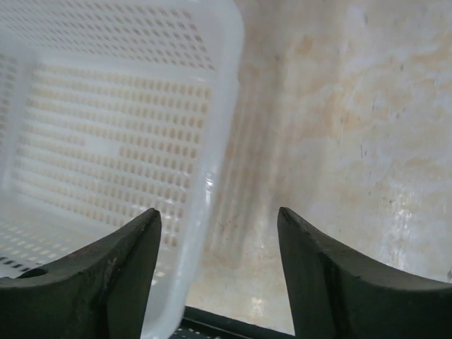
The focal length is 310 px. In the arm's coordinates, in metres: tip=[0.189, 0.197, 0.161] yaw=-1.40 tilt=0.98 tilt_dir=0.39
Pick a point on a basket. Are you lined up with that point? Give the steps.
Basket: at (82, 88)
Where the gripper would land if lowered vertically: (271, 204)
Error right in the image ≈ -0.228 m
Error up in the image ≈ 0.138 m
Image right, in the arm's axes = (cos(yaw), sin(yaw)) = (cos(-1.40), sin(-1.40)) = (0.170, -0.985)
Image up, in the arm's axes = (-sin(yaw), cos(yaw)) = (0.985, 0.170)
Move = error right * image right + error up * image up = -0.228 * (0.170, -0.985) + 0.138 * (0.985, 0.170) = (0.097, 0.248) m
Goal = tip + move = (0.189, 0.197) + (0.097, 0.248) = (0.286, 0.445) m
Distance to move = sqrt(0.097^2 + 0.248^2) = 0.266 m
Lined up (within 0.02 m)? 0.266 >= 0.02, so no
